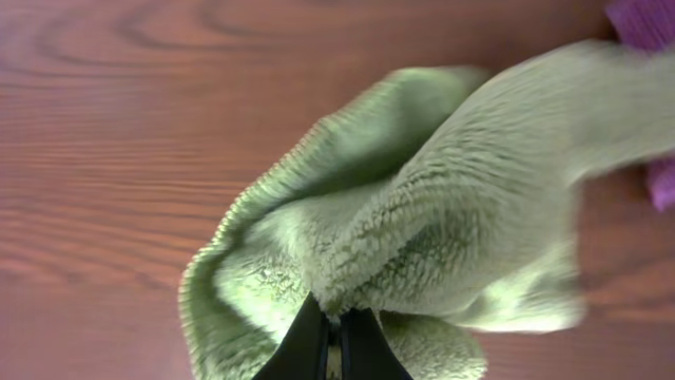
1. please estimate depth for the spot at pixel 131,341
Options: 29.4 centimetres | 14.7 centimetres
29.4 centimetres
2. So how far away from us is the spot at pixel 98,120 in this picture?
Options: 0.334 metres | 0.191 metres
0.334 metres
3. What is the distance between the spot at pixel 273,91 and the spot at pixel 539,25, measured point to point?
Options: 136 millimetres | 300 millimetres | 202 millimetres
202 millimetres
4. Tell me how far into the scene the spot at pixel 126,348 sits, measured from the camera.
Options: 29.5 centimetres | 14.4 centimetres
29.5 centimetres
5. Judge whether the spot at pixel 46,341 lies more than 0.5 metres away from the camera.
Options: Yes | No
No
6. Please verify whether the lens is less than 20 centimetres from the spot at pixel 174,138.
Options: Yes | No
No
